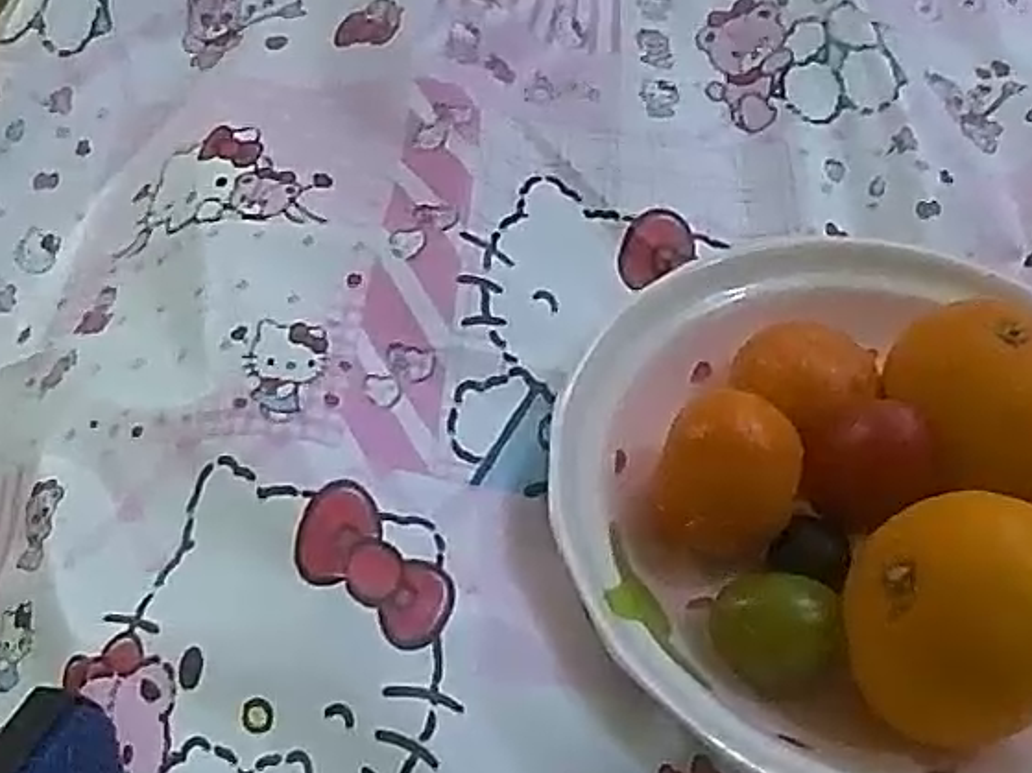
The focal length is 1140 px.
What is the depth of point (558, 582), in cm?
28.1
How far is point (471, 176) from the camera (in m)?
0.371
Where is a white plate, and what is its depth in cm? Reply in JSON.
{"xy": [619, 377], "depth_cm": 32.3}
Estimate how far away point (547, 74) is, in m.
0.434
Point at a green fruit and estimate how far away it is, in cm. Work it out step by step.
Position in the image: (774, 631)
Edges: (773, 574), (773, 700)
Size in the image = 700 - 574 = 126 px
Actual size ≈ 3.1 cm
Depth = focal length × actual size / size in the image = 1140 × 3.1 / 126 = 28.0 cm
